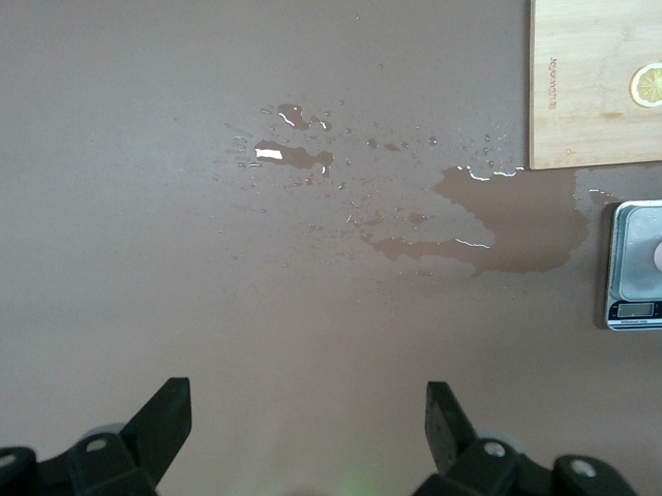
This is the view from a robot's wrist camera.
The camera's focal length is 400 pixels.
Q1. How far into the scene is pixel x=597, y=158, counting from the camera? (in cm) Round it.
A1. 59 centimeters

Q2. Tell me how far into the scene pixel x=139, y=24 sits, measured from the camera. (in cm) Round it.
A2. 56 centimeters

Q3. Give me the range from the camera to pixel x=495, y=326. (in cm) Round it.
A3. 65 centimeters

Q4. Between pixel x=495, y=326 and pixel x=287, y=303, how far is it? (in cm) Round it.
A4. 34 centimeters

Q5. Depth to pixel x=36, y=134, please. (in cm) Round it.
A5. 59 centimeters

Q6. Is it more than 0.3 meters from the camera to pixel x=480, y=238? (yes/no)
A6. Yes

